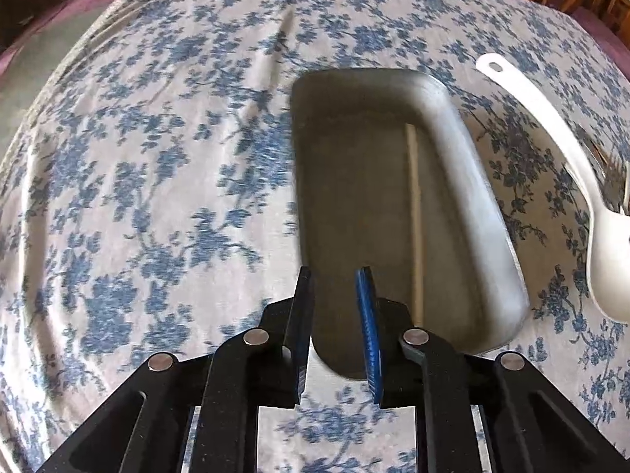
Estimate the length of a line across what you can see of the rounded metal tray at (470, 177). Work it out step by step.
True size ~ 13.2 cm
Edges: (298, 233), (493, 190)
Size in pixels = sqrt((493 - 298)**2 + (233 - 190)**2) = 200 px
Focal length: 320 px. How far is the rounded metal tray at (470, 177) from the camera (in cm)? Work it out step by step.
Distance = focal length * true size / size in pixels = 320 * 13.2 / 200 = 21.1 cm
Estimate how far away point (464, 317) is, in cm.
19.0
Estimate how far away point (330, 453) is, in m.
0.143
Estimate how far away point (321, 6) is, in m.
0.383
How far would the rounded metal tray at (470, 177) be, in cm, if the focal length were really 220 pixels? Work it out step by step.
Distance = focal length * true size / size in pixels = 220 * 13.2 / 200 = 14.5 cm
